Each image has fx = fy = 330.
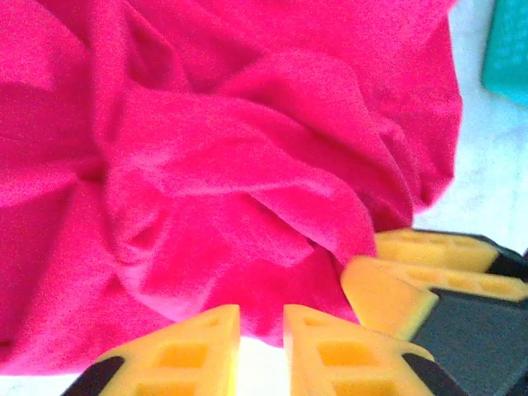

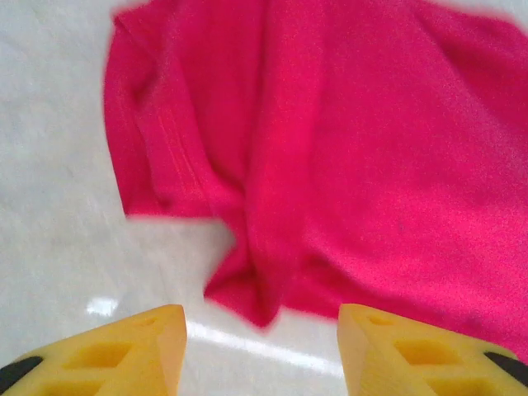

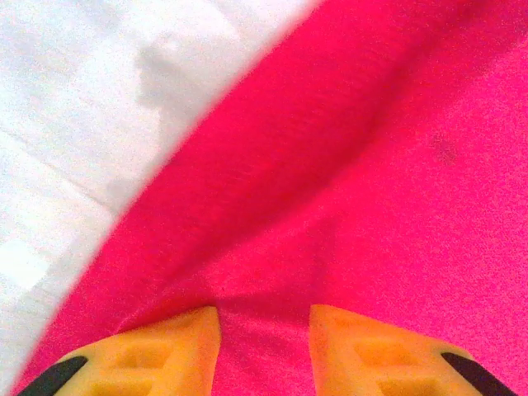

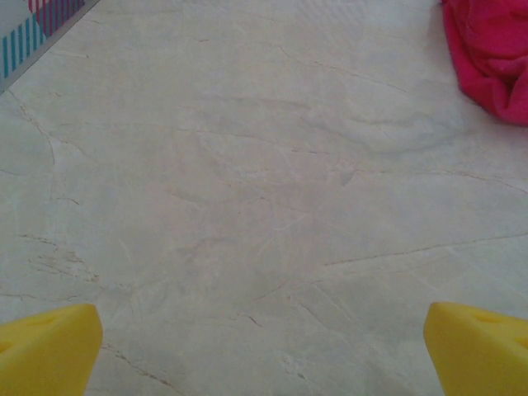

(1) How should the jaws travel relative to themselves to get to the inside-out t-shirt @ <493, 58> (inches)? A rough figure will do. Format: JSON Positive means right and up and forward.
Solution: {"right_in": 6, "up_in": 3, "forward_in": 6}
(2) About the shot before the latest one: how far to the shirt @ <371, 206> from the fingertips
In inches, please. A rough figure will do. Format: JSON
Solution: {"estimate_in": 2}
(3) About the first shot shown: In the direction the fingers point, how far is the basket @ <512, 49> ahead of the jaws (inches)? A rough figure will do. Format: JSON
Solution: {"estimate_in": 10}
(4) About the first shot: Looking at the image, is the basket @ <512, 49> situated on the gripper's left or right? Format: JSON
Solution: {"estimate": "right"}
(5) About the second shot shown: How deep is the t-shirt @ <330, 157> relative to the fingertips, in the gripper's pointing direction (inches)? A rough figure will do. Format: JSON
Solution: {"estimate_in": 4}
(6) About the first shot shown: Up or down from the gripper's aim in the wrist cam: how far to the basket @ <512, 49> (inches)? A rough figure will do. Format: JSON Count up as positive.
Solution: {"up_in": 3}
